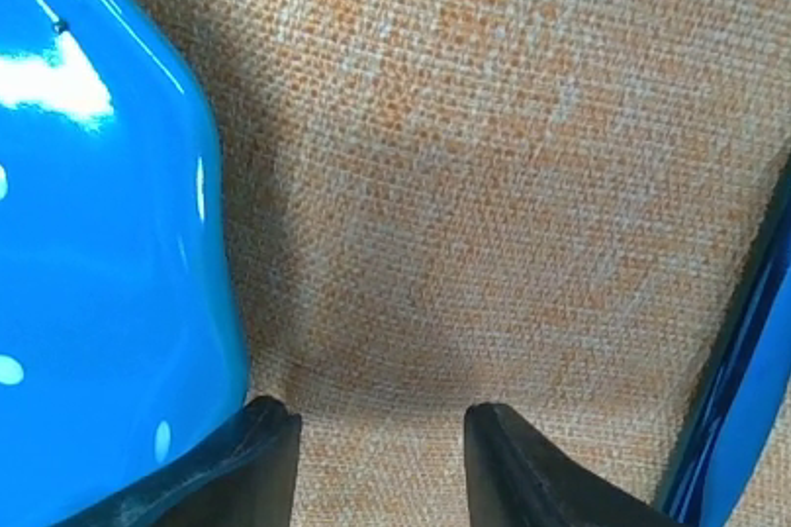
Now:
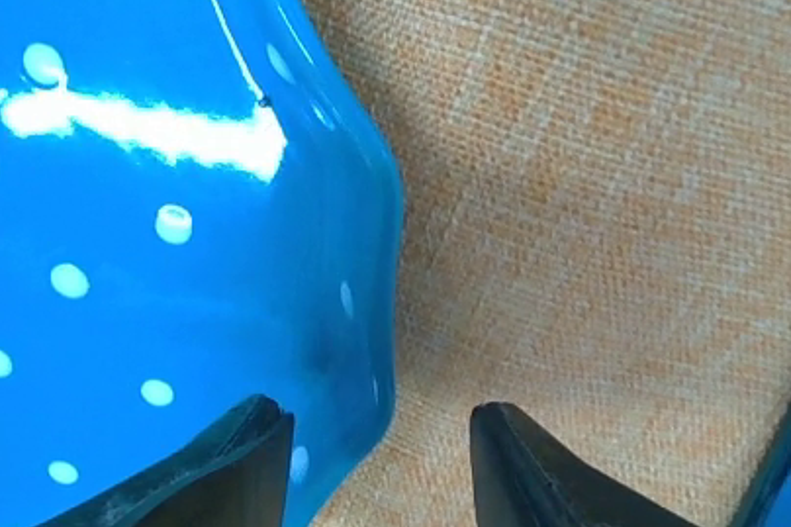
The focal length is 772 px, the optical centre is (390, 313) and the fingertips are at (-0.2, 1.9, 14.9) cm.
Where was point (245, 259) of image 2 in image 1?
[74, 214]
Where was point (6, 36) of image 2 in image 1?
out of view
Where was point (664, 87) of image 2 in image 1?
out of view
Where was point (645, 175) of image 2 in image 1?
[511, 90]
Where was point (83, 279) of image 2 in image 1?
out of view
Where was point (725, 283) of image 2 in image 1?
[624, 214]
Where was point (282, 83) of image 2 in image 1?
[77, 5]
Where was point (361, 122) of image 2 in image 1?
[174, 66]
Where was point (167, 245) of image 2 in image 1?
out of view
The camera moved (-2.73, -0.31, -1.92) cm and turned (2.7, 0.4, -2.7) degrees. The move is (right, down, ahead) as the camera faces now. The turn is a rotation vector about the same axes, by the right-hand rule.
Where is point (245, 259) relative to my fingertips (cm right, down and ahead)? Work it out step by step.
Same point in image 1: (74, 214)
Lens distortion: small
Without the rotation = (74, 214) rotated by (-2.7, -0.4, 2.7) degrees = (74, 236)
Shift in x = 74 - 245 = -171 px
Pixels from centre = 74 - 390 = -316 px
Depth = (focal length * move right - pixels from centre * move ahead) / shift = (772 * (-2.73) - (-316) * (-1.92)) / (-171) = (-2107.56 - 606.72) / (-171) = -2714.28 / (-171) = 15.9 cm
Right of the camera = (x - centre x) * depth / focal length = (245 - 390) * 15.9 / 772 = -3.0 cm
Down from the camera = (y - centre y) * depth / focal length = (259 - 313) * 15.9 / 772 = -1.1 cm
Offset = (right, down, depth) - fingertips = (-3.0, -1.1, 15.9) - (-0.2, 1.9, 14.9) = (-2.8, -3.0, 1.0) cm
If I closed now, would that point be between the fingertips? no
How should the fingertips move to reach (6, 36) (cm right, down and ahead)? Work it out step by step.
Same point in image 1: out of view, so can't triangulate
Estimated depth: about 13.8 cm
Right of the camera = (x - centre x) * depth / focal length = (6 - 390) * 13.8 / 772 = -6.9 cm
Down from the camera = (y - centre y) * depth / focal length = (36 - 313) * 13.8 / 772 = -5.0 cm
Offset = (right, down, depth) - fingertips = (-6.9, -5.0, 13.8) - (-0.2, 1.9, 14.9) = (-6.7, -6.9, -1.1) cm
If I closed now, would that point be between the fingertips? no
